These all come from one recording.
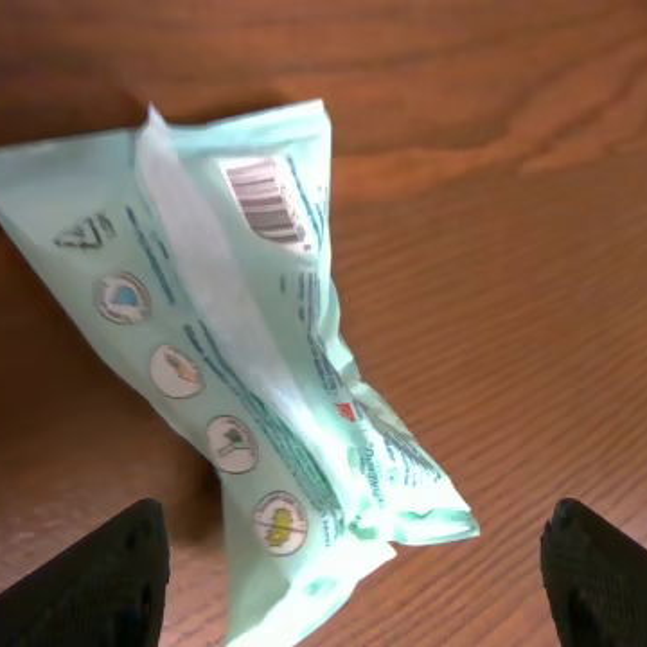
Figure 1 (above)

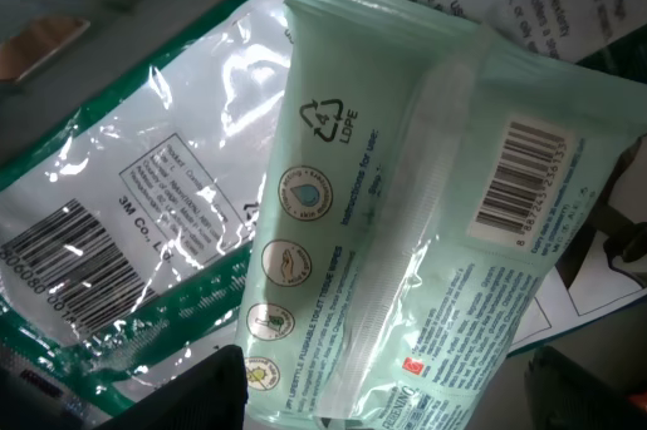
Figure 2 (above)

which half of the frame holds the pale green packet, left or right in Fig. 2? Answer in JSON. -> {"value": "right"}
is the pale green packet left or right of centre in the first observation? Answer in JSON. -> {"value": "left"}
